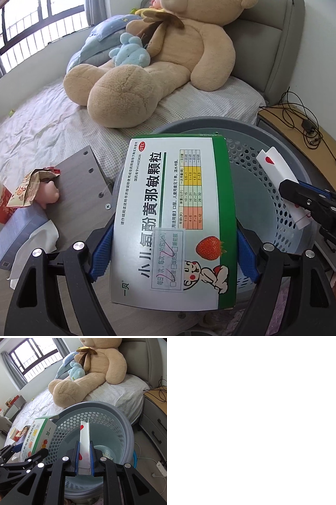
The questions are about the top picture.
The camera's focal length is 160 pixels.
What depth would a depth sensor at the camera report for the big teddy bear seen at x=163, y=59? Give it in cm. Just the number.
60.4
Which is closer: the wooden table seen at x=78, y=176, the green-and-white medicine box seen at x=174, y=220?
green-and-white medicine box
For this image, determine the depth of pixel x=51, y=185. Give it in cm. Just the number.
18.5
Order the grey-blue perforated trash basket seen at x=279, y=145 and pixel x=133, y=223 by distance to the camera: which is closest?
pixel x=133, y=223
